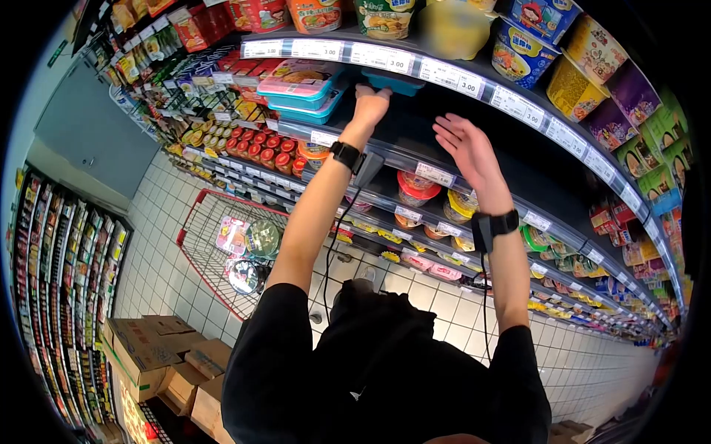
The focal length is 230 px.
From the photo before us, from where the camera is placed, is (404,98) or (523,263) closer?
(523,263)

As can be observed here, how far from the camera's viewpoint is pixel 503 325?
13.16 inches

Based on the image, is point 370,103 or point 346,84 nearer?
point 370,103

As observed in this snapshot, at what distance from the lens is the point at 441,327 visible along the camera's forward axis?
1.552 metres

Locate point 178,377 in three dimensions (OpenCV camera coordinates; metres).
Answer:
(-1.013, 0.919, 0.806)

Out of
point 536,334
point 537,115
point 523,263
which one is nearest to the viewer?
point 537,115

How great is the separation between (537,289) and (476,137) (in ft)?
4.305

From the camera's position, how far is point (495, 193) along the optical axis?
31.3cm

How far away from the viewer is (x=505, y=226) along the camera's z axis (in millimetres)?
313

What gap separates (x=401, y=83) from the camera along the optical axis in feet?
1.787

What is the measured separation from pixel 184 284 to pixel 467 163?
7.555ft

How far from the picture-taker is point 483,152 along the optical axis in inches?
12.07

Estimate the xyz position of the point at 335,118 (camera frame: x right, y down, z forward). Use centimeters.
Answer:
(-4.4, -28.5, 58.8)

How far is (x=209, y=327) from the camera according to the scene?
1.499 metres

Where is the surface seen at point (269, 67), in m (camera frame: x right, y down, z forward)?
(-0.233, -0.442, 0.517)

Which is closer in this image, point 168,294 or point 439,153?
point 439,153

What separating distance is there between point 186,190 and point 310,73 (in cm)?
224.9

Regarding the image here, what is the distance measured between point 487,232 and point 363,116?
290mm

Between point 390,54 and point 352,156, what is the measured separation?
190 mm

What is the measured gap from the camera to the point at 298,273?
1.181 feet

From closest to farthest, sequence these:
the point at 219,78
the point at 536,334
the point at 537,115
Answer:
the point at 537,115, the point at 219,78, the point at 536,334

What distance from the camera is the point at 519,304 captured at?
31.3 centimetres

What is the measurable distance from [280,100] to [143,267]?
2564 millimetres
